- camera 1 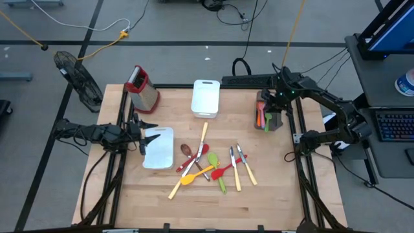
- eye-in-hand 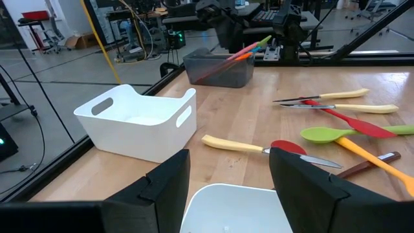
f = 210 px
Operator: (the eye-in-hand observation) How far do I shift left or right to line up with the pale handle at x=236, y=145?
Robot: Best guess: 1.3 inches to the right.
